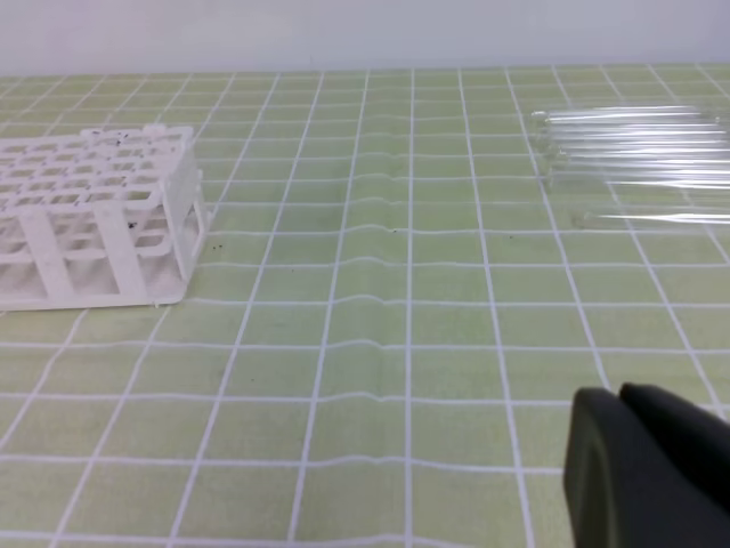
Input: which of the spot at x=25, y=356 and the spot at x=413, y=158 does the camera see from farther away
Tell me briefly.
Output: The spot at x=413, y=158, by depth.
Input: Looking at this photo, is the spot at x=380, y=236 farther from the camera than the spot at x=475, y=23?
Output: nope
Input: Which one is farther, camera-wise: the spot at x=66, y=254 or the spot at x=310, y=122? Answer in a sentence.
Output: The spot at x=310, y=122 is farther.
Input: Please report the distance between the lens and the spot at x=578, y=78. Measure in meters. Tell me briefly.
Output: 0.699 metres or so.
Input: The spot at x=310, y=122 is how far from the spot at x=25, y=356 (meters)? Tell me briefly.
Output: About 0.346 metres apart.
